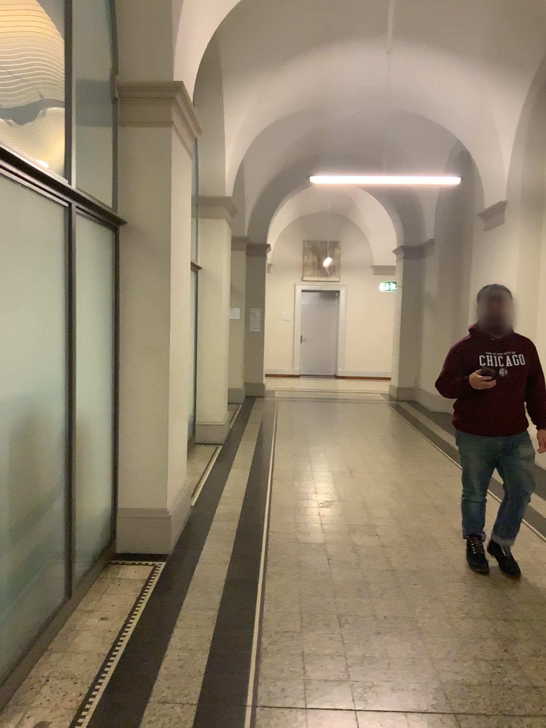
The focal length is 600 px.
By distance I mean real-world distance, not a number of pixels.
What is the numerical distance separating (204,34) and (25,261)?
2679mm

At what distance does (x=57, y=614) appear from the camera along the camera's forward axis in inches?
122

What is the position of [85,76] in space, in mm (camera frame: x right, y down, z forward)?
(-1022, -1530, 3309)

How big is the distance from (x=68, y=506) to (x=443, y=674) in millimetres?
1970

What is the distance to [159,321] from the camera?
13.0 feet

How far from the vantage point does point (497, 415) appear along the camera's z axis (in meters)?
3.76

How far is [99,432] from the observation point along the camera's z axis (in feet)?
13.0

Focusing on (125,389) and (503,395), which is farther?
(125,389)

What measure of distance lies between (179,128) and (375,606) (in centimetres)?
325

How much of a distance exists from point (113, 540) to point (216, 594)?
1.01 metres

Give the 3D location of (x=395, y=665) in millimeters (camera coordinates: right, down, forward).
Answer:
(562, 1409, 2750)

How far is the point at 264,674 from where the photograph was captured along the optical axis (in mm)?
2652

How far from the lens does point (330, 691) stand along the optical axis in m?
2.55

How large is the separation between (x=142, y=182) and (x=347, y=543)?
2799 mm

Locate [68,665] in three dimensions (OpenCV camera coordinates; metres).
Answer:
(-0.90, 1.37, 2.67)

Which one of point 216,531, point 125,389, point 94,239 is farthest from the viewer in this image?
point 216,531

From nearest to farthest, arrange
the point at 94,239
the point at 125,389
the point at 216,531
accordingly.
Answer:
1. the point at 94,239
2. the point at 125,389
3. the point at 216,531

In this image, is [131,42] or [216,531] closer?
[131,42]

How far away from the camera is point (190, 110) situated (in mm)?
4398

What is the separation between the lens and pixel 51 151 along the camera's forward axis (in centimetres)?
283

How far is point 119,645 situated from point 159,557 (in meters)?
1.06

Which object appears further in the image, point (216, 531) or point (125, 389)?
point (216, 531)

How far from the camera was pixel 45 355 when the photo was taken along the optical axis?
2773 mm
